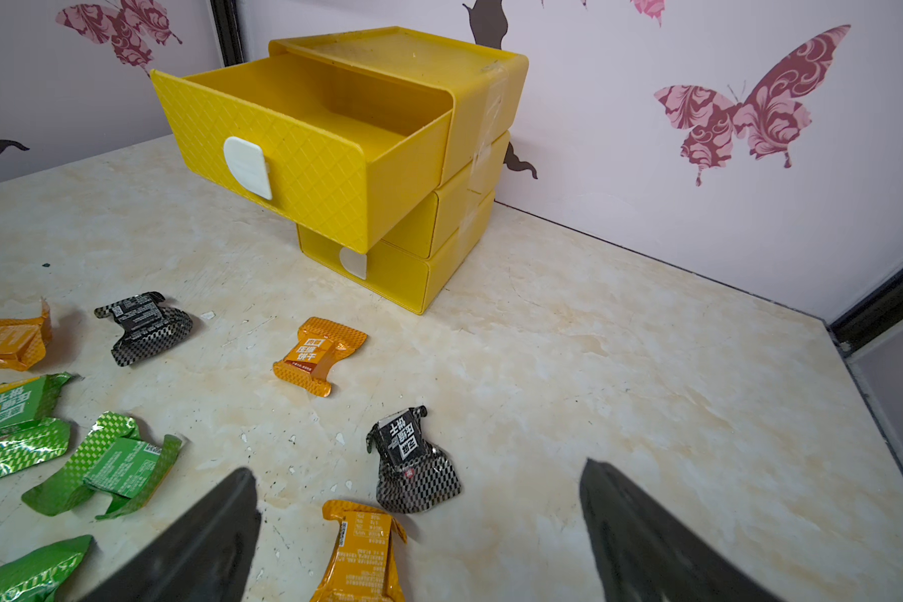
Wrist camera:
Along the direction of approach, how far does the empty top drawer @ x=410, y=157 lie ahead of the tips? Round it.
0.18 m

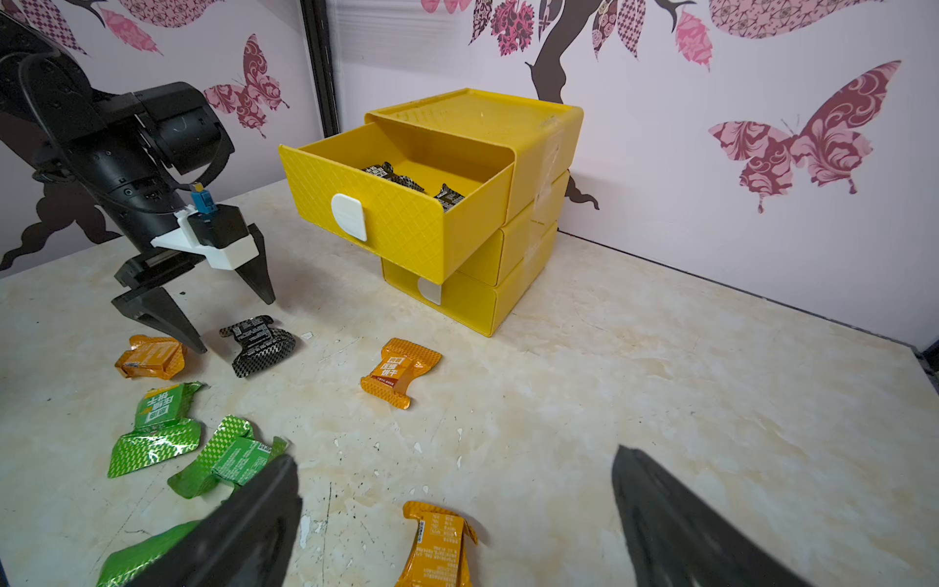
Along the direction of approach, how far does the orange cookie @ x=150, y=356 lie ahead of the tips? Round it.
0.22 m

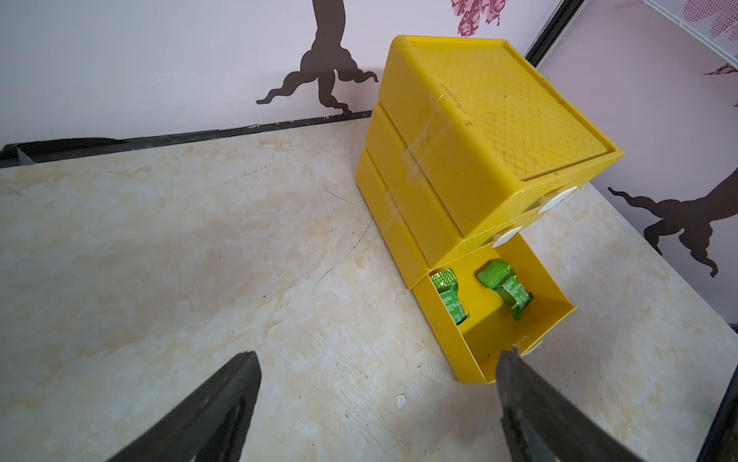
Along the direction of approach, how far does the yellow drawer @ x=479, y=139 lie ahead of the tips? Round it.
0.16 m

